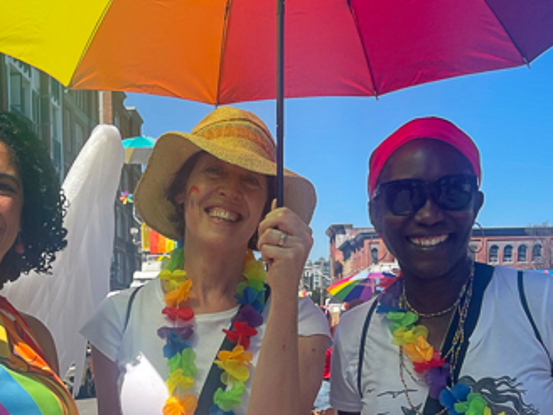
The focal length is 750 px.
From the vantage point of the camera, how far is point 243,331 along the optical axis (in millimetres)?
2032

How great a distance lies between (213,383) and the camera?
6.45ft

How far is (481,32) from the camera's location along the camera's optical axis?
2.75 m

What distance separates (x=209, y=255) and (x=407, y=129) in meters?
0.67

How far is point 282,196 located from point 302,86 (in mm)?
1071

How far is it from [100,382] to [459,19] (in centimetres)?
173

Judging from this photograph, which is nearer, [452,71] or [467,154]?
[467,154]

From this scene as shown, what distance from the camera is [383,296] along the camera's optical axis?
88.4 inches

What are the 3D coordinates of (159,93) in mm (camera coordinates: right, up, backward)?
(-451, 438, -2851)

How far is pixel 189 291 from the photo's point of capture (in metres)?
2.13

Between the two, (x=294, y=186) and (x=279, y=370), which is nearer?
(x=279, y=370)

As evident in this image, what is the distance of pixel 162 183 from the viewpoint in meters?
2.30

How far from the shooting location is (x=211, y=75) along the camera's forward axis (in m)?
2.86

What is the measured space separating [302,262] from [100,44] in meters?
1.31

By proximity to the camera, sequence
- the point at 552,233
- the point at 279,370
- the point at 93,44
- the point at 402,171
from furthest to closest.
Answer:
the point at 552,233, the point at 93,44, the point at 402,171, the point at 279,370

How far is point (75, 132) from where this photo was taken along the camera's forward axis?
3098cm

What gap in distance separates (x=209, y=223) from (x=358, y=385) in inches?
23.4

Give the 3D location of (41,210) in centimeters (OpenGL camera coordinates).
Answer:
(-71, -1, -224)

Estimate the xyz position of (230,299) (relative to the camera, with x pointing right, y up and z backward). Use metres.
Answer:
(-0.13, -0.26, -2.14)

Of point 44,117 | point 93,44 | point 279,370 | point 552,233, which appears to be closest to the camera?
point 279,370

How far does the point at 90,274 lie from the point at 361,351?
1.16 m

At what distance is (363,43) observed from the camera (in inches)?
111

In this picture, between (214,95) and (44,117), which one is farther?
(44,117)
